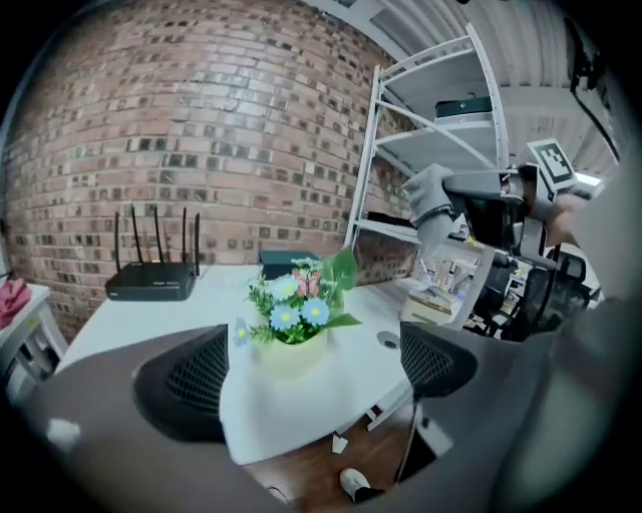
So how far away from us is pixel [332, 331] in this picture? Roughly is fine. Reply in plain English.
About 33 cm from the camera.
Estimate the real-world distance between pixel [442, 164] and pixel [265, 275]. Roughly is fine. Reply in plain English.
Straight line: 102 cm.
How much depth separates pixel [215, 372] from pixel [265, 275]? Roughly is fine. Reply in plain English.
Approximately 44 cm.
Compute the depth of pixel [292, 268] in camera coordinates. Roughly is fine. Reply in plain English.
Its depth is about 54 cm.
